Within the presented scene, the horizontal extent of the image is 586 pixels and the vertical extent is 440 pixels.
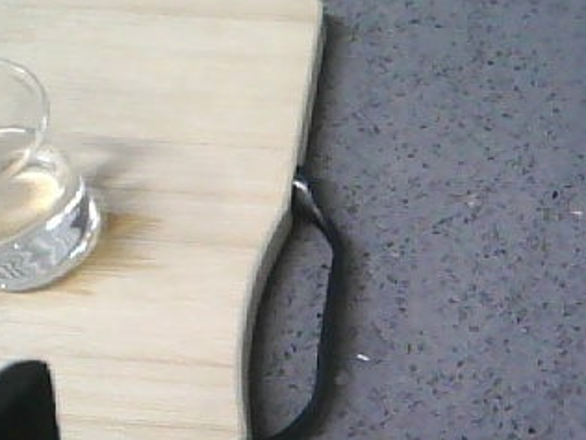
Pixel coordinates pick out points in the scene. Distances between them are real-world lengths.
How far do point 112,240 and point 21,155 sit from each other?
5.2cm

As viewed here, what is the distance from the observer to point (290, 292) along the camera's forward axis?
1.022 ft

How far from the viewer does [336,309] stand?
299 mm

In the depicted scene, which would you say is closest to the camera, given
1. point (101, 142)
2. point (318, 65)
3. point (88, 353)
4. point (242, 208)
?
point (88, 353)

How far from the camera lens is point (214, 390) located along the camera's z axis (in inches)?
10.94

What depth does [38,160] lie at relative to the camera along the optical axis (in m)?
0.271

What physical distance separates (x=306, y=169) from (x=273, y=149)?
0.045ft

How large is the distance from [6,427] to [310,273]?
211 mm

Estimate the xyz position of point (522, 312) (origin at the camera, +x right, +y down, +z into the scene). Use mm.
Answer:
(76, 31, 299)

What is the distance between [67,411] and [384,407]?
0.309ft

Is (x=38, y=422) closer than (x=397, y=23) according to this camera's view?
Yes

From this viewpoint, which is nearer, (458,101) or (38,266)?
(38,266)

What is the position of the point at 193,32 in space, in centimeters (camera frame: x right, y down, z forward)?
(-3.8, -7.2, 35.3)

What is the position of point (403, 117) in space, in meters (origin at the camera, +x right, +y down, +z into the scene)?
(0.042, -0.039, 0.346)

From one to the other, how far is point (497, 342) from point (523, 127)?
8.9 cm

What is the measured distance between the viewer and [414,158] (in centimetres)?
33.5

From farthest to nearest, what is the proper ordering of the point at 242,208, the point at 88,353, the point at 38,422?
the point at 242,208 → the point at 88,353 → the point at 38,422

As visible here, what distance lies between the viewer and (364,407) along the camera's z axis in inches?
11.35

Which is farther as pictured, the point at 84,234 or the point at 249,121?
the point at 249,121

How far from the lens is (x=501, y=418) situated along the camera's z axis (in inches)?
11.07

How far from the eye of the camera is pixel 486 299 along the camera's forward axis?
302 mm

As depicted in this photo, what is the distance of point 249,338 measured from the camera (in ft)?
0.958

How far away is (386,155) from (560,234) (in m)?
0.071
